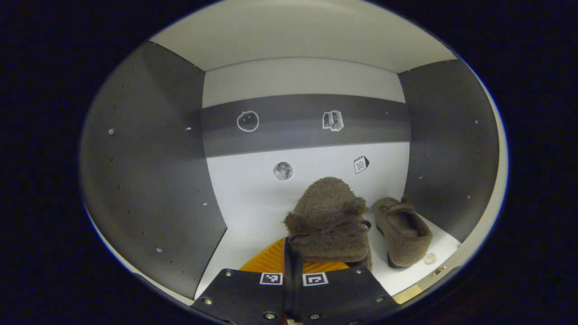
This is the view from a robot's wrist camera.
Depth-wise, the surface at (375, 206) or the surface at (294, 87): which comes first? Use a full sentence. Between the surface at (294, 87) and the surface at (375, 206), the nearer to the camera turns out to be the surface at (294, 87).
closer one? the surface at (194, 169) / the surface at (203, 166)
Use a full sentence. Of the two, the surface at (194, 169) and the surface at (203, 166), the one nearest the camera is the surface at (194, 169).
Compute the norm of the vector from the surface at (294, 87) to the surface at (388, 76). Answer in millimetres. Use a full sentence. A string stretched from the surface at (294, 87) to the surface at (388, 76) would measure 264 mm.
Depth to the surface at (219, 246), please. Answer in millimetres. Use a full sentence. From the viewpoint of this photo, the surface at (219, 246) is 251 mm away.
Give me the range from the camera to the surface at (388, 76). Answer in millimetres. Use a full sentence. Along the camera's viewing axis, the surface at (388, 76) is 238 mm out.
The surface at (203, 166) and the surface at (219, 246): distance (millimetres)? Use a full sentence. The direct distance between the surface at (203, 166) and the surface at (219, 246) works out to 210 mm.
